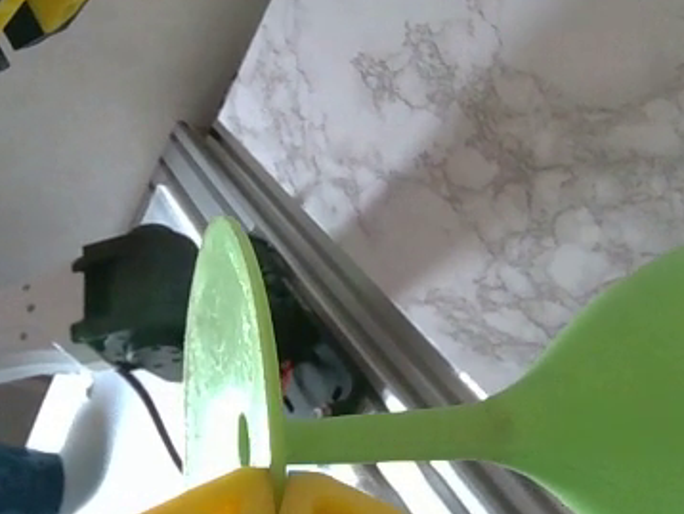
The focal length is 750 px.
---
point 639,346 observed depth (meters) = 0.138
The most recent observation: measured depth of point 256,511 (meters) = 0.080
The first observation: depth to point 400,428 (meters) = 0.132
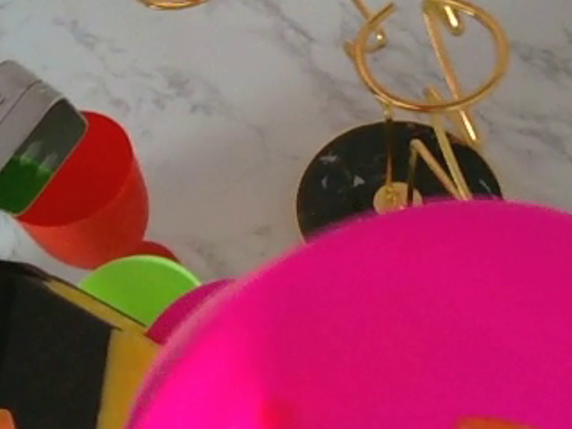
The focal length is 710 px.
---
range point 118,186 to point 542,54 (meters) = 0.403
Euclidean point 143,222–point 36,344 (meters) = 0.248
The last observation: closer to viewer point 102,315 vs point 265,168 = point 102,315
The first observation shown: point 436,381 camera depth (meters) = 0.440
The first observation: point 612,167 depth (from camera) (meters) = 0.371
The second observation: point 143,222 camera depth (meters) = 0.447
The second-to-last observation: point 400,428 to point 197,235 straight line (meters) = 0.575
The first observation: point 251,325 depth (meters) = 0.110
